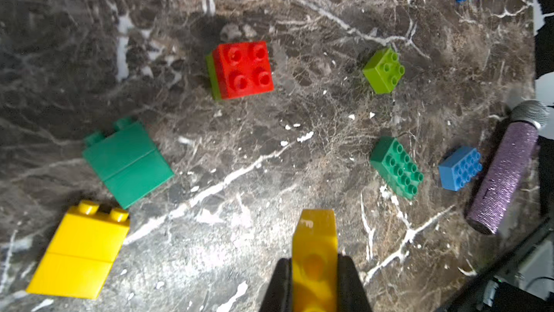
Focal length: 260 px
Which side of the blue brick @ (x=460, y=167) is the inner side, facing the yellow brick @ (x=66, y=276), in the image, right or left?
left
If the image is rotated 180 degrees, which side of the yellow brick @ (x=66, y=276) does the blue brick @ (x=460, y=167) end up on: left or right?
left
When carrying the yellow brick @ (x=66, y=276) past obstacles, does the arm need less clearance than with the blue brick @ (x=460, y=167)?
yes
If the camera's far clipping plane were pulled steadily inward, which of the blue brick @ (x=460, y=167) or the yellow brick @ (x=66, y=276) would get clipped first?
the blue brick
